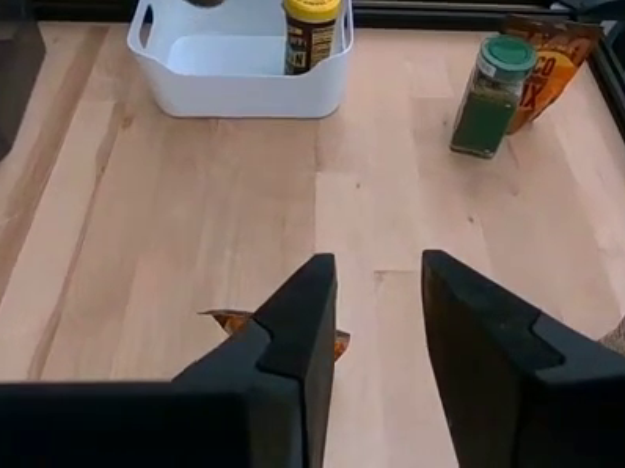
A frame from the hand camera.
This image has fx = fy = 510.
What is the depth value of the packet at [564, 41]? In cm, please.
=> 41.7 cm
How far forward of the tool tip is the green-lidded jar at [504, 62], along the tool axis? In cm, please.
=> 31.0 cm
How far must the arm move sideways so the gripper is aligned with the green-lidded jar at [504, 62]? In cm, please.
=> 13.0 cm to the right
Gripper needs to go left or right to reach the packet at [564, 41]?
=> Right
